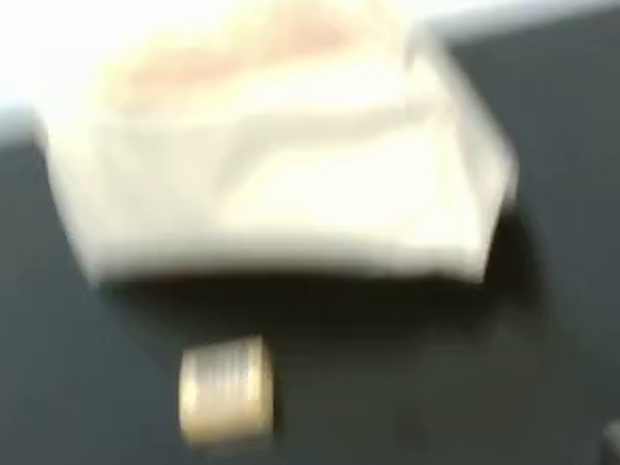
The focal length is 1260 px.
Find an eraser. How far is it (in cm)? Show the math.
Position in the image: (228, 390)
Edge pixels: (179, 399), (273, 385)
Apparent size = √((273 - 179)² + (399 - 385)²) = 95 px
Real size ≈ 3.2 cm
Distance = focal length · real size / apparent size = 1260 · 3.2 / 95 = 42.4 cm
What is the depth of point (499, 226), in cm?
43.3
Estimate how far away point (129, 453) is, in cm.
41.0
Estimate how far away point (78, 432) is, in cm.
42.4
